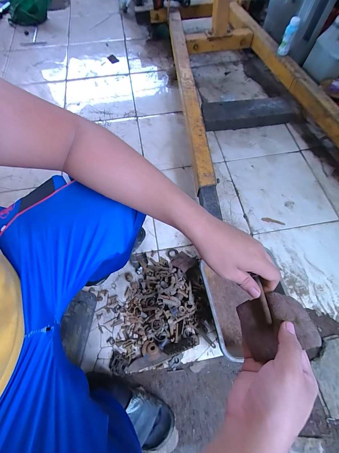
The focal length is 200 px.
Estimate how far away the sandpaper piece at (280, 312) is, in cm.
28.7
